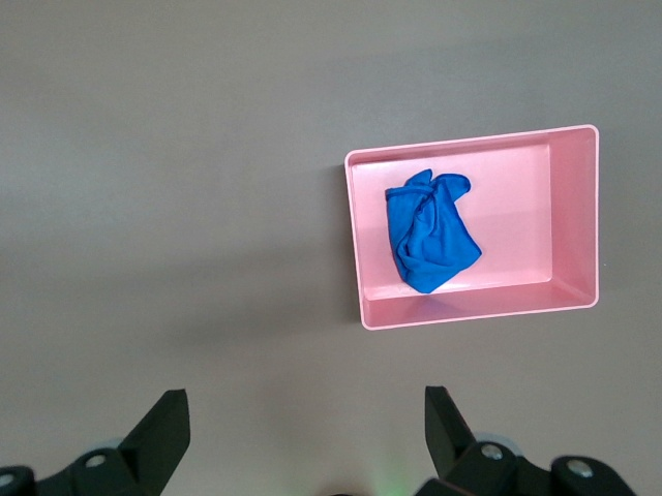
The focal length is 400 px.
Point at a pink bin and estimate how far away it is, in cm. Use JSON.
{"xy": [530, 207], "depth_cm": 61.2}
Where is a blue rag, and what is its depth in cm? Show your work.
Pixel: (432, 247)
Endpoints: (423, 170), (442, 283)
Span in pixels = sqrt((442 - 423)^2 + (283 - 170)^2) = 115 px
Real span ≈ 17.4 cm
Distance from the camera = focal length * real span / span in pixels = 400 * 17.4 / 115 = 60.5 cm
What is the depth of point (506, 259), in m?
0.627
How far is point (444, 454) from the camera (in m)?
0.124
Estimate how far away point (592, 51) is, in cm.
57.2
